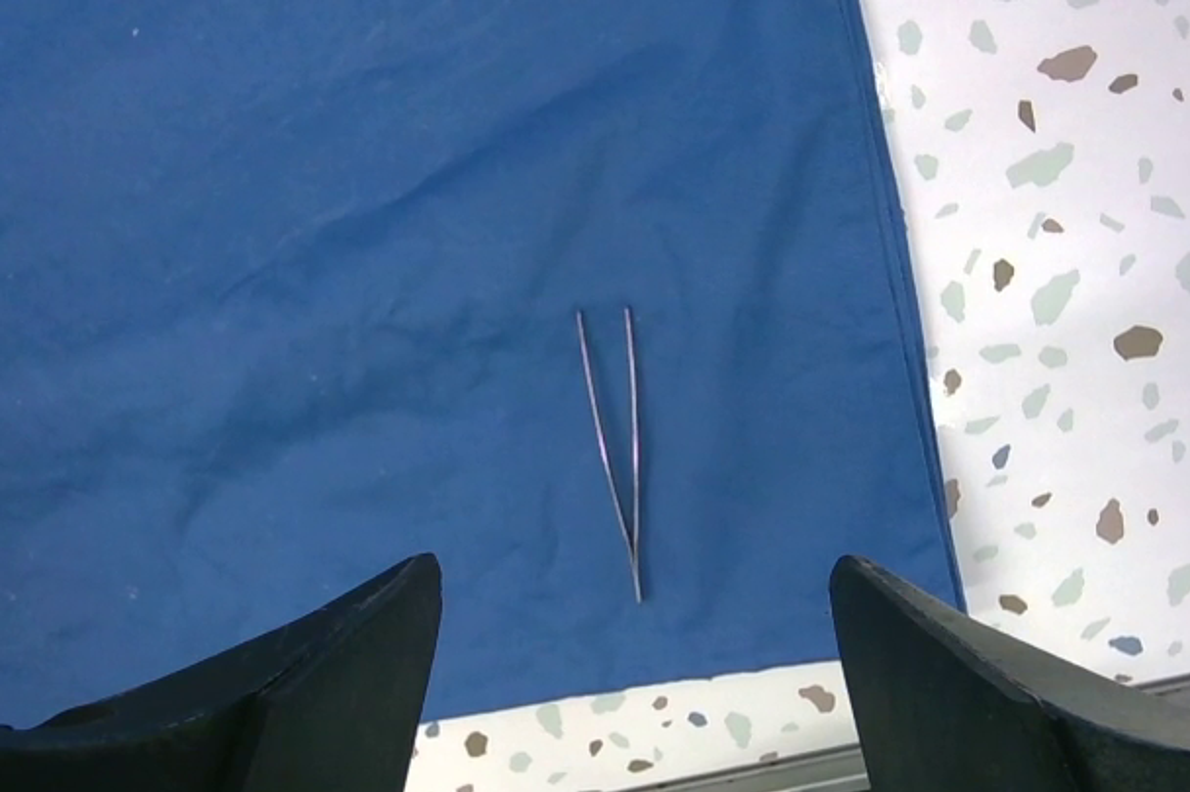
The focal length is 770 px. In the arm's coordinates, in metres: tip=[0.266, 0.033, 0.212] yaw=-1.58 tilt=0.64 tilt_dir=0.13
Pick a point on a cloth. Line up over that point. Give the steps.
Cloth: at (306, 239)
Going straight down, the gripper lands at: (684, 418)
Offset right in the picture ≈ -0.162 m
Offset up in the picture ≈ 0.075 m
Picture right, in the arm's axes = (cos(yaw), sin(yaw)) = (cos(-1.58), sin(-1.58)) = (-0.009, -1.000)
Picture up, in the arm's axes = (-sin(yaw), cos(yaw)) = (1.000, -0.009)
Move = offset right × picture right + offset up × picture up = -0.162 × (-0.009, -1.000) + 0.075 × (1.000, -0.009) = (0.076, 0.161) m
Goal = tip + move = (0.266, 0.033) + (0.076, 0.161) = (0.342, 0.194) m
Length of the move = √(0.076² + 0.161²) = 0.178 m
Lined up already (within 0.02 m)? 0.178 ≥ 0.02, so no
